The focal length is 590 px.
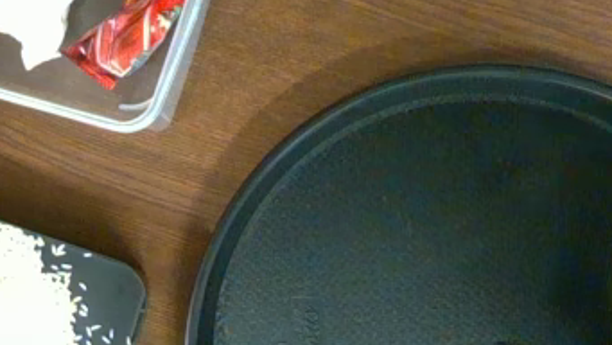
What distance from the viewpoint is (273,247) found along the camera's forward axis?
384 millimetres

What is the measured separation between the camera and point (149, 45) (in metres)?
0.36

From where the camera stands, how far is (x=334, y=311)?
0.38 metres

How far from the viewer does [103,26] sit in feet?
1.18

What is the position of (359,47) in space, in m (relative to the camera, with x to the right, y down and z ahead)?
(0.034, -0.083, 0.399)

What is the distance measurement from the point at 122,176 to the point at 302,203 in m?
0.12

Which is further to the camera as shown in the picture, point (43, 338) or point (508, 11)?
point (508, 11)

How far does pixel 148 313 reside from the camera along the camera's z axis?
0.38 meters

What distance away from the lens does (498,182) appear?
0.40 metres

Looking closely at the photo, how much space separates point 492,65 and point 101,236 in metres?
0.28

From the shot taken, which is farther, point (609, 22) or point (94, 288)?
point (609, 22)

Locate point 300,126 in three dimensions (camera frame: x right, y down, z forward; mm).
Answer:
(-5, -29, 377)

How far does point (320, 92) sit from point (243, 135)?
2.31 inches

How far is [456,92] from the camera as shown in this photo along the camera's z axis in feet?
1.28

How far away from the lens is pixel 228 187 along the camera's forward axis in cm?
38.8

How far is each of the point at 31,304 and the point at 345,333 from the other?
0.21 m

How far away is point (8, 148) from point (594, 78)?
383 mm

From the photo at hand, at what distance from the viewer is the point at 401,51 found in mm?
400

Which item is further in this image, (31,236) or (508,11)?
(508,11)

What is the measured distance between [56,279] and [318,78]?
0.22 metres

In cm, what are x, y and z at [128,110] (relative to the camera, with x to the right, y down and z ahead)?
(-12.2, -4.3, 38.6)
